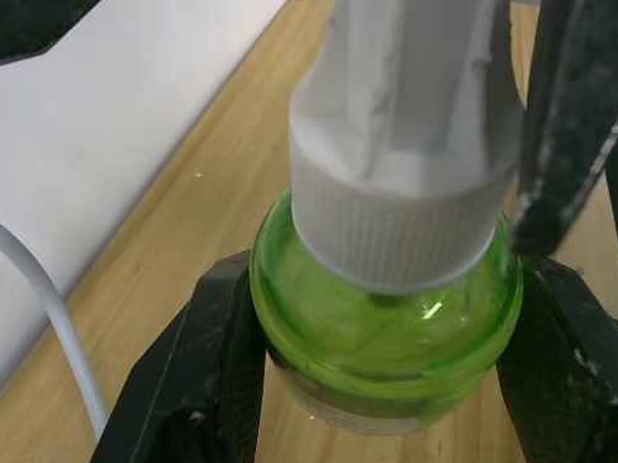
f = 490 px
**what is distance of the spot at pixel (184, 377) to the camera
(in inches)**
Around 2.4 in.

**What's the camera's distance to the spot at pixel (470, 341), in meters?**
Around 0.065 m.

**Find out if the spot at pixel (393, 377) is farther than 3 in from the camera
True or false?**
False.

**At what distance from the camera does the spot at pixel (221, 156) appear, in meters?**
Around 0.348 m.

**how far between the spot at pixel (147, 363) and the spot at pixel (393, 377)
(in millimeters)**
Around 31 mm.

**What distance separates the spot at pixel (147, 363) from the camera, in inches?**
Around 2.5 in.

